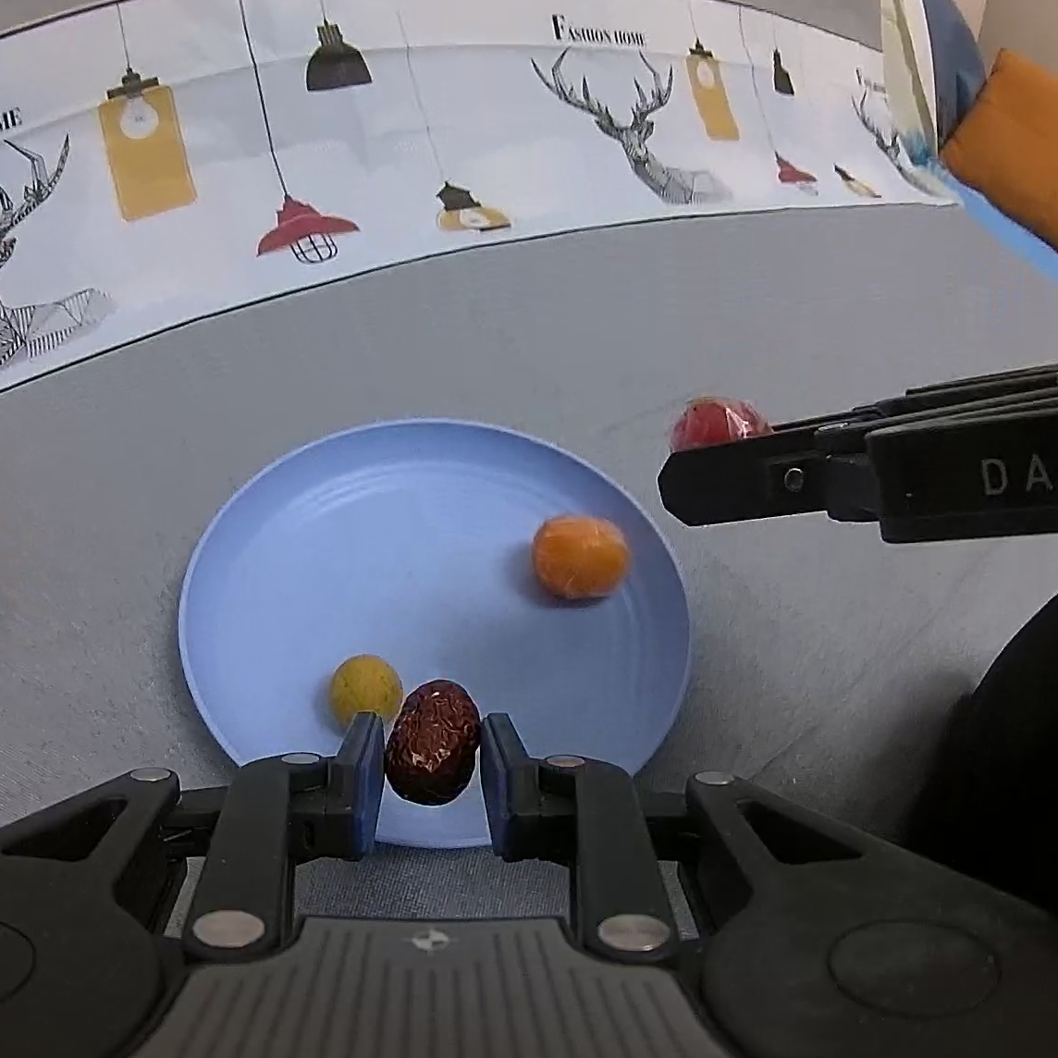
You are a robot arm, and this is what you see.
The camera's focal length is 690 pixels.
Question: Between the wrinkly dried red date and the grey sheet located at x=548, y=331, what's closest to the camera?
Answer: wrinkly dried red date

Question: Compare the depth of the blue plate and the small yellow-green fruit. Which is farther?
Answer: blue plate

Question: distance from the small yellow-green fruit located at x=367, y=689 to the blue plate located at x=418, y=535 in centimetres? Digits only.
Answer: 8.9

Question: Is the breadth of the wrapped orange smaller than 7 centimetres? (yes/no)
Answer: yes

